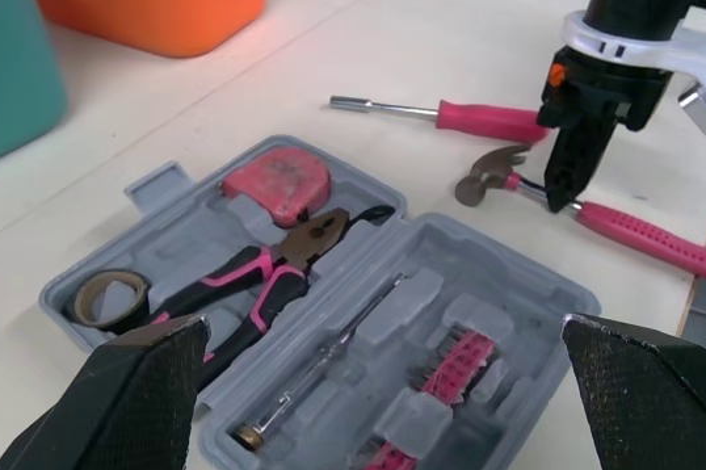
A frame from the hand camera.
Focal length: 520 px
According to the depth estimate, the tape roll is 29 centimetres from the camera.
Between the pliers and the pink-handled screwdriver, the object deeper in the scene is the pink-handled screwdriver.
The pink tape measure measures 6 centimetres across.
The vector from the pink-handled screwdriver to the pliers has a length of 22 centimetres.
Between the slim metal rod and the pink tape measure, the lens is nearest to the slim metal rod.
